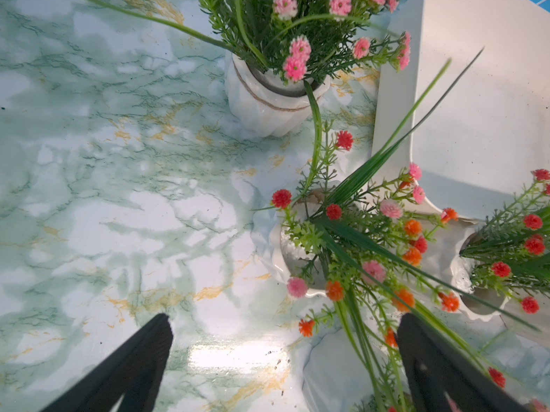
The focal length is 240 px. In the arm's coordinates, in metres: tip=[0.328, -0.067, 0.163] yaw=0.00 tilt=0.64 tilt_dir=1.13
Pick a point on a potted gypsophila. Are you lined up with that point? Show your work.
Potted gypsophila: at (288, 41)
Going straight down, the gripper lands at: (234, 263)
Gap right in the image ≈ 0.009 m
Gap up in the image ≈ 0.123 m
Image right, in the arm's axes = (cos(yaw), sin(yaw)) = (cos(0.00), sin(0.00)) = (1.000, 0.000)
Image up, in the arm's axes = (-sin(yaw), cos(yaw)) = (0.000, 1.000)
Move = gap right × image right + gap up × image up = 0.009 × (1.000, 0.000) + 0.123 × (0.000, 1.000) = (0.009, 0.123) m
Target = tip + move = (0.328, -0.067) + (0.009, 0.123) = (0.337, 0.056) m
Length of the move = √(0.009² + 0.123²) = 0.123 m
Lined up (within 0.02 m)? 0.123 ≥ 0.02, so no
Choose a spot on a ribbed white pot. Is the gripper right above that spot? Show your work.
Ribbed white pot: at (270, 112)
Going straight down, the gripper lands at: (234, 263)
Gap right in the image ≈ 0.020 m
Gap up in the image ≈ 0.122 m
Image right, in the arm's axes = (cos(yaw), sin(yaw)) = (cos(0.00), sin(0.00)) = (1.000, 0.000)
Image up, in the arm's axes = (-sin(yaw), cos(yaw)) = (0.000, 1.000)
Move = gap right × image right + gap up × image up = 0.020 × (1.000, 0.000) + 0.122 × (0.000, 1.000) = (0.020, 0.122) m
Target = tip + move = (0.328, -0.067) + (0.020, 0.122) = (0.348, 0.055) m
Length of the move = √(0.020² + 0.122²) = 0.124 m
Lined up (within 0.02 m)? 0.124 ≥ 0.02, so no
